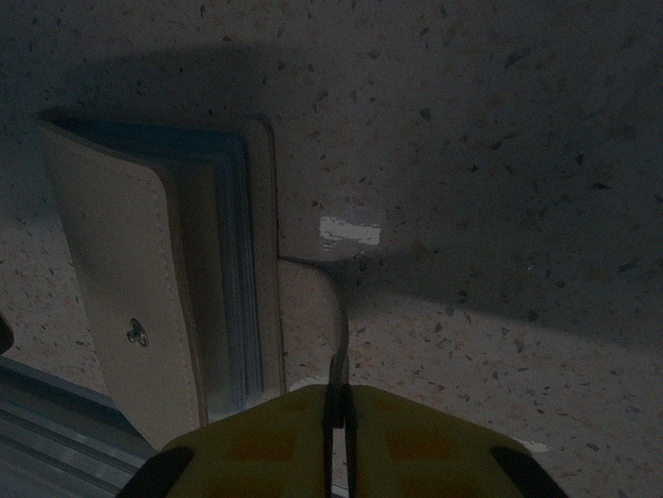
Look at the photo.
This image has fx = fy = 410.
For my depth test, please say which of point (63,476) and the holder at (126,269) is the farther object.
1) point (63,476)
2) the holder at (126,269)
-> 1
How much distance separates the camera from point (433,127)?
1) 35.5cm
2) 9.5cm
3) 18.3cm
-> 2
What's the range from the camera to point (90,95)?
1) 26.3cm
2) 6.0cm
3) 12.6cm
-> 3
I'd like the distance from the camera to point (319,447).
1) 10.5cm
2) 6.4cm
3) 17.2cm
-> 2
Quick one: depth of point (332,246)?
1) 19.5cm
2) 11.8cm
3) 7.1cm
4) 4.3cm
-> 2
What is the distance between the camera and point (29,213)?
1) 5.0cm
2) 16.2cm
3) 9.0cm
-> 2
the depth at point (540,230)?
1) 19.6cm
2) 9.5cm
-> 2
